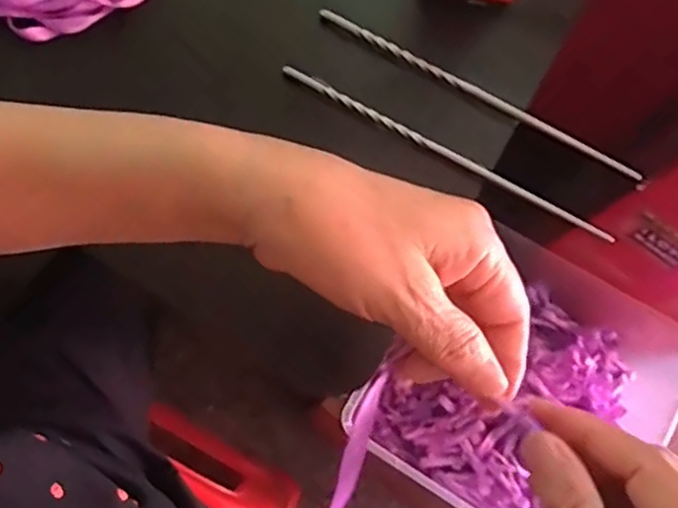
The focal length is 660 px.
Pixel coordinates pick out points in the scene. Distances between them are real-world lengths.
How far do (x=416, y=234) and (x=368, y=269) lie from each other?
0.068 ft

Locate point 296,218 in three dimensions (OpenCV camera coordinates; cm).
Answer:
(-1.7, -1.2, 23.2)

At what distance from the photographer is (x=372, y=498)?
1065 mm

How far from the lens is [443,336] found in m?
0.25

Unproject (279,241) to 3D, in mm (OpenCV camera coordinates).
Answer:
(-23, -5, 237)

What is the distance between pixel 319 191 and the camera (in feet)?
0.76

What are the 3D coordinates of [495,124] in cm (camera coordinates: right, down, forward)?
(9.5, -8.3, 44.6)

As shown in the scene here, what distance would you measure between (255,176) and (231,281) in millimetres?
818

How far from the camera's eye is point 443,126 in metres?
0.45

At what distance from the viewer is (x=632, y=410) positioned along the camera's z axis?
0.83 metres

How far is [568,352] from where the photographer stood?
31.71 inches

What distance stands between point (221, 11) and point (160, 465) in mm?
494

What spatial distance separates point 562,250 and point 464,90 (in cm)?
40.9

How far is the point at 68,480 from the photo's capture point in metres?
0.38

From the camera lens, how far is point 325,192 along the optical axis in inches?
9.18

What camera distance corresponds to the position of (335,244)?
0.770ft
